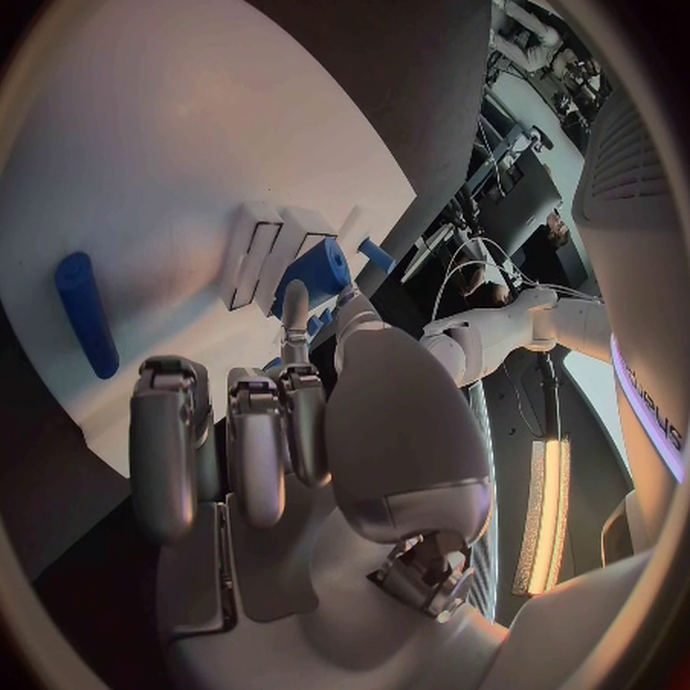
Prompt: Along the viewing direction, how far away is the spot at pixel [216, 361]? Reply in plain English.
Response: Roughly 17.0 cm.

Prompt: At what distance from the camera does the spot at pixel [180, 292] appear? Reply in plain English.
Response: Estimated at 8.7 cm.

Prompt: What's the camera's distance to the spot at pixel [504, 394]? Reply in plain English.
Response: It's 225.0 cm away.

